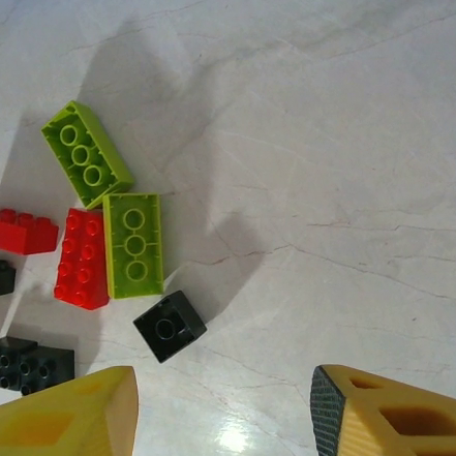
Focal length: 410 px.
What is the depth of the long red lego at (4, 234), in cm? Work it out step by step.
Real size ≈ 2.8 cm
Edges: (1, 248), (10, 209)
Size in the image = sqrt((10 - 1)^2 + (248 - 209)^2) = 40 px
Distance = focal length * real size / size in the image = 410 * 2.8 / 40 = 28.7 cm
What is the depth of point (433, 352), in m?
0.225
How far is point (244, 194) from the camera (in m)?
0.253
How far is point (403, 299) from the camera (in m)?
0.229
